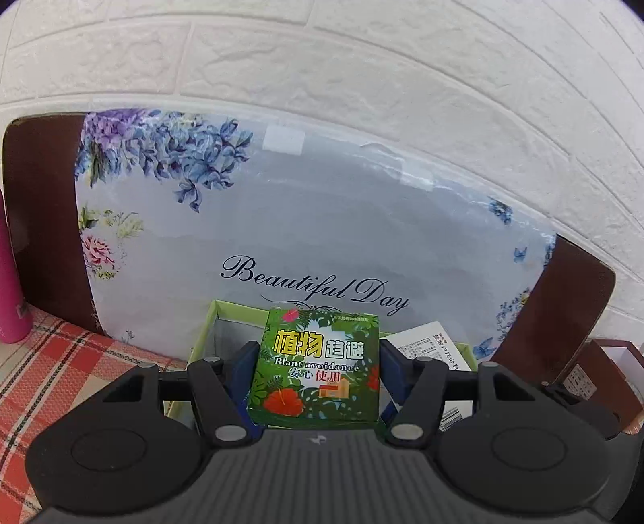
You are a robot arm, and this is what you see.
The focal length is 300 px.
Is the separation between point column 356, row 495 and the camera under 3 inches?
Yes.
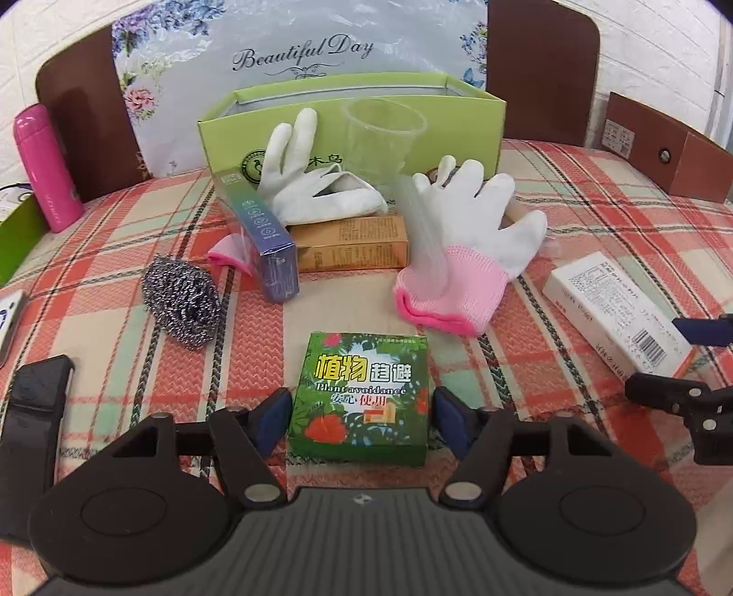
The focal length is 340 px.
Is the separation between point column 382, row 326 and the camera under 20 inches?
Yes.
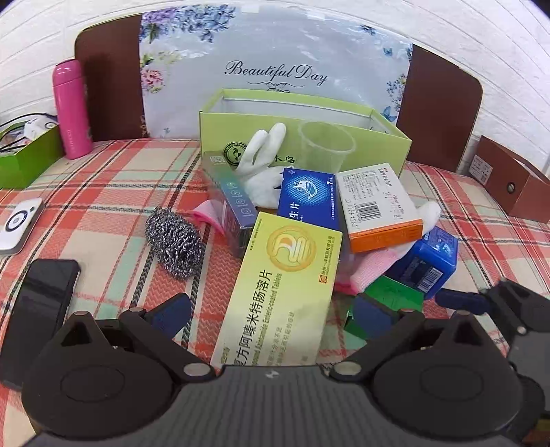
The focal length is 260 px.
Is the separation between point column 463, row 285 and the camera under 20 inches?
Yes.
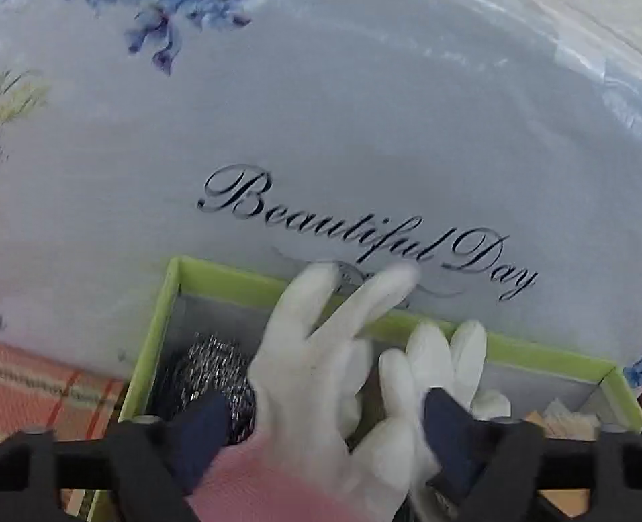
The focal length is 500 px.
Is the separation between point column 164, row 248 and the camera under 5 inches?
No.
